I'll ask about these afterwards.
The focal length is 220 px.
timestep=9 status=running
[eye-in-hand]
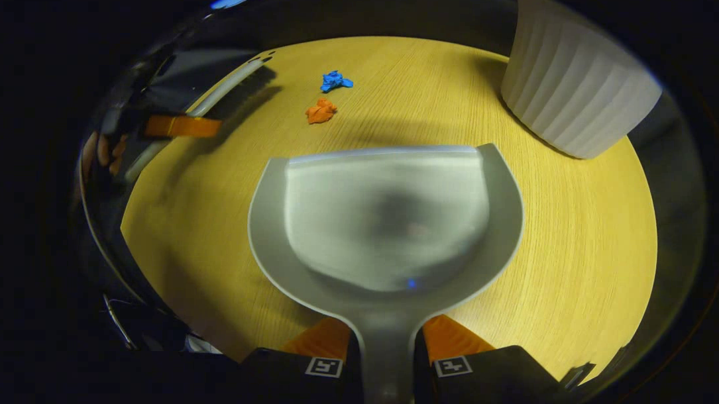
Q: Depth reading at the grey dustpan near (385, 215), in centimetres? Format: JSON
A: {"result_cm": 16.2}
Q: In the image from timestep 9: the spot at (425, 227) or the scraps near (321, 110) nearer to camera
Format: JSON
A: {"result": "spot at (425, 227)"}
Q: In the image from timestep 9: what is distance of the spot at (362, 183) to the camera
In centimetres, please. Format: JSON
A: {"result_cm": 17.3}
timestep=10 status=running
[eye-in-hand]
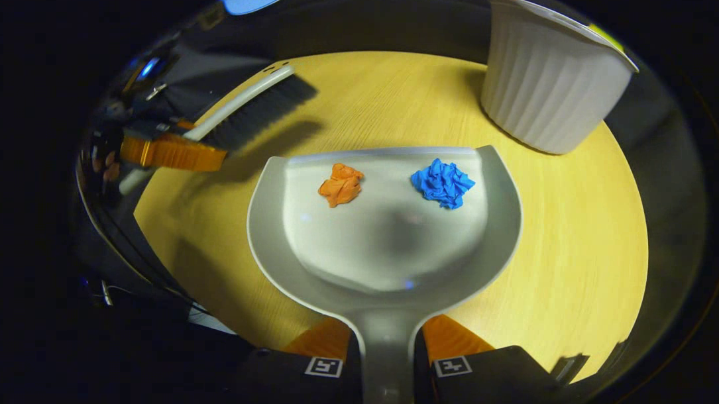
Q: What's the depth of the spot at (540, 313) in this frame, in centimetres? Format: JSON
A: {"result_cm": 11.4}
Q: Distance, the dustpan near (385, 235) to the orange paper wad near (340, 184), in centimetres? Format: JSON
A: {"result_cm": 6.0}
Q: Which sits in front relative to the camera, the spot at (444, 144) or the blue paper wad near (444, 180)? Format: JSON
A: {"result": "blue paper wad near (444, 180)"}
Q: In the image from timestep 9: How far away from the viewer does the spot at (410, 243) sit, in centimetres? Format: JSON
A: {"result_cm": 15.1}
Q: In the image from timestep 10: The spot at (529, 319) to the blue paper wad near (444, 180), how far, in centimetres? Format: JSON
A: {"result_cm": 17.0}
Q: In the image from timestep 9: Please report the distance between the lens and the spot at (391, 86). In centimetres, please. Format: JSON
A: {"result_cm": 25.3}
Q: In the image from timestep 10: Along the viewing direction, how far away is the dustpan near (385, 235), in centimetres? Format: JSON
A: {"result_cm": 16.6}
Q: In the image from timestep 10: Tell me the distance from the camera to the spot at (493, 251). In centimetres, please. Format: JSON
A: {"result_cm": 12.0}
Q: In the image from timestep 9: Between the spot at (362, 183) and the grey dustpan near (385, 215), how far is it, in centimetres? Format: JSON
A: {"result_cm": 3.5}
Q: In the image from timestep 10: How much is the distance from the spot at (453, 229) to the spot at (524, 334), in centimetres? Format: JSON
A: {"result_cm": 14.1}
